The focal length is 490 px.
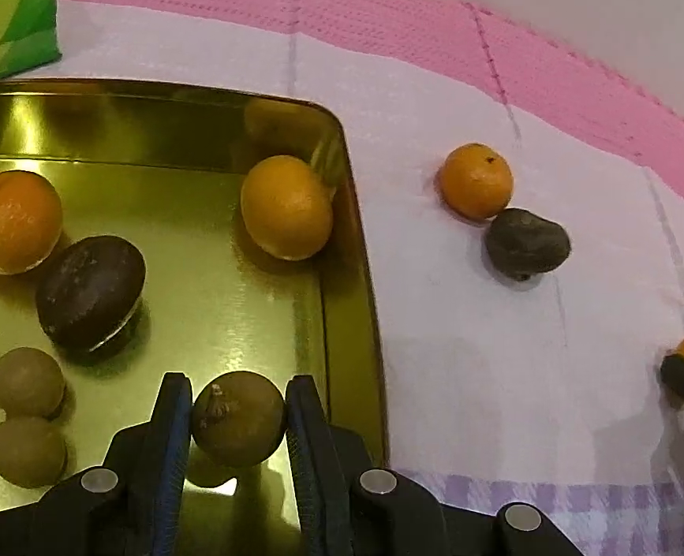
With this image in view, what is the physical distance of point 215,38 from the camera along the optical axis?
0.257m

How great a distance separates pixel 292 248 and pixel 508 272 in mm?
109

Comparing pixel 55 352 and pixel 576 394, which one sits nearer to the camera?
pixel 55 352

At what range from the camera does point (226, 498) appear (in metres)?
0.144

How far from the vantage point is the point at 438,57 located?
31.5 centimetres

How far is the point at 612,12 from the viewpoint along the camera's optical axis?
374mm

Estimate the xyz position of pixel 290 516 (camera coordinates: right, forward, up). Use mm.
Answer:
(-14, 148, -80)

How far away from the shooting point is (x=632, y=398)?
224mm

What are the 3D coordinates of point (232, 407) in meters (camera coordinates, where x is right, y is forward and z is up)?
(-0.024, 0.106, -0.030)

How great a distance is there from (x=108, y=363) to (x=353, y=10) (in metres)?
0.294

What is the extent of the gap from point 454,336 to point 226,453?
0.409 feet

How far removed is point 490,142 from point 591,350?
0.135 m

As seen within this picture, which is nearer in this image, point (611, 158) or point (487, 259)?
point (487, 259)

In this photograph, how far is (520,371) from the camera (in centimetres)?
20.7

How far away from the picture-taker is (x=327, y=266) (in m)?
0.184

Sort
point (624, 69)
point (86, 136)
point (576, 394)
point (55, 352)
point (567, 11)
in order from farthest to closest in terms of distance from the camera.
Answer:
point (624, 69)
point (567, 11)
point (576, 394)
point (86, 136)
point (55, 352)

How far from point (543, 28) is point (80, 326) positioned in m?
0.470

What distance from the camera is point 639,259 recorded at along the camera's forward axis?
0.282 m

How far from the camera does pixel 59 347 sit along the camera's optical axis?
0.147 meters

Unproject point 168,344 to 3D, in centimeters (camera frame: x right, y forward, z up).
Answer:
(-6.0, 16.2, -2.4)

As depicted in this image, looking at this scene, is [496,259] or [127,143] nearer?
[127,143]

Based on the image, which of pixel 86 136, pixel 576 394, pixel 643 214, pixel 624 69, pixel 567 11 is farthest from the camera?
pixel 624 69

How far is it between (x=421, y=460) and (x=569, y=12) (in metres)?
0.429
